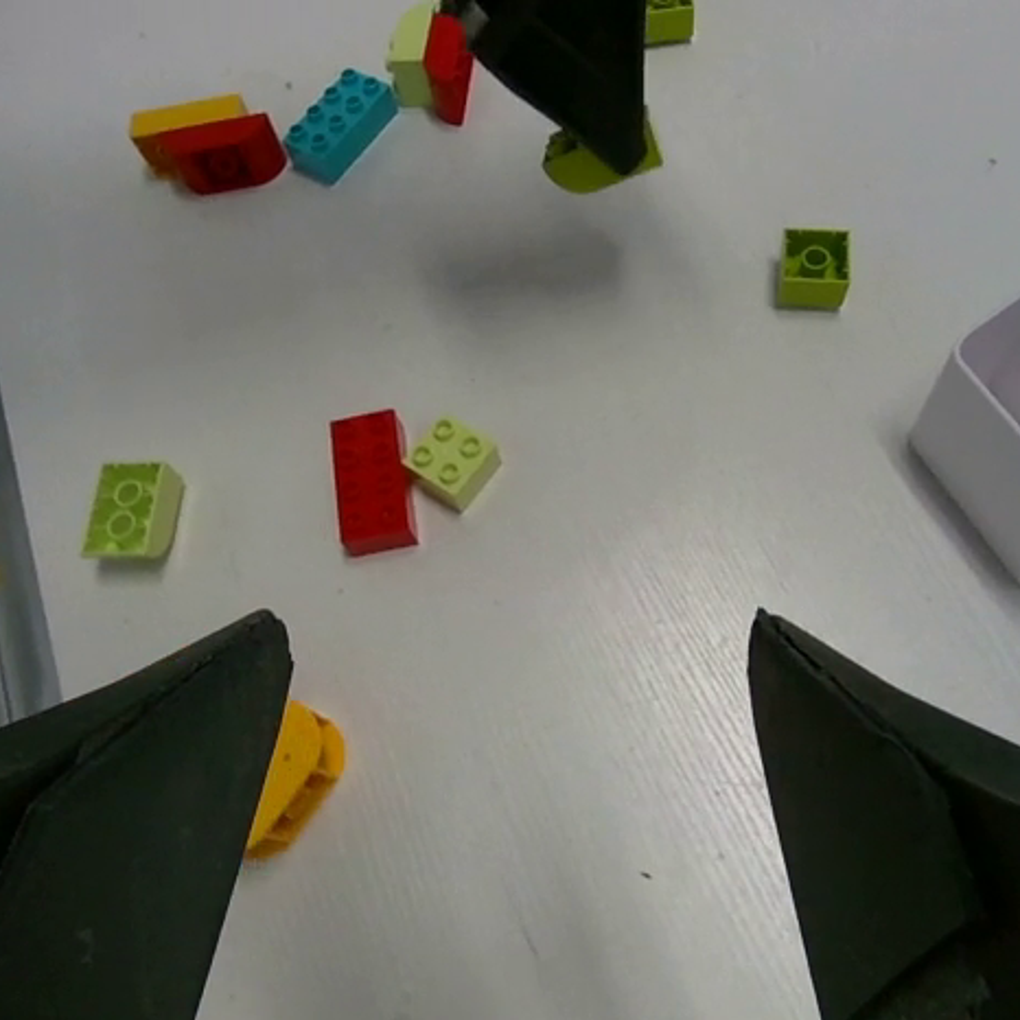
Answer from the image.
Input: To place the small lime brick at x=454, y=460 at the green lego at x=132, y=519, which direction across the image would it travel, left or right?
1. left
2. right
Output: 1.
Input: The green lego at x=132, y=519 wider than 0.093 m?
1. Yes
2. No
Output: 2.
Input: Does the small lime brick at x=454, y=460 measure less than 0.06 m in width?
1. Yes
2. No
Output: 1.
